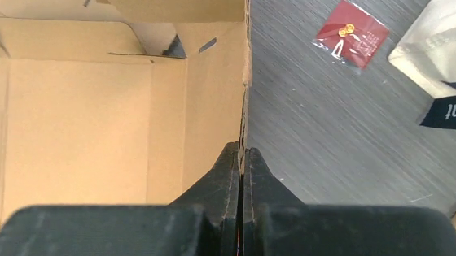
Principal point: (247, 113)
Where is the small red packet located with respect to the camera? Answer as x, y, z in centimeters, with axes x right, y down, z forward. [12.5, -9.4, 37.8]
